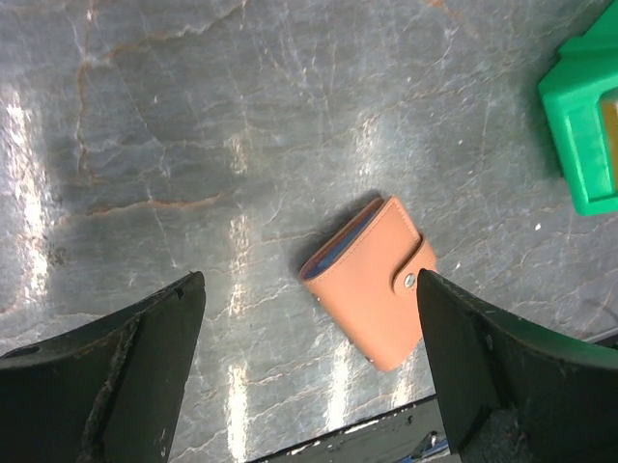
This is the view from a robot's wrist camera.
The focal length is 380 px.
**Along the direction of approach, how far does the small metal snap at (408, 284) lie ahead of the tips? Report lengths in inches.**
roughly 2.0 in

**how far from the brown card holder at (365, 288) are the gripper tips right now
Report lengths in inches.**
roughly 3.5 in

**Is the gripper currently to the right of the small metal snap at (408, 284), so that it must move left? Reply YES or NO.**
NO

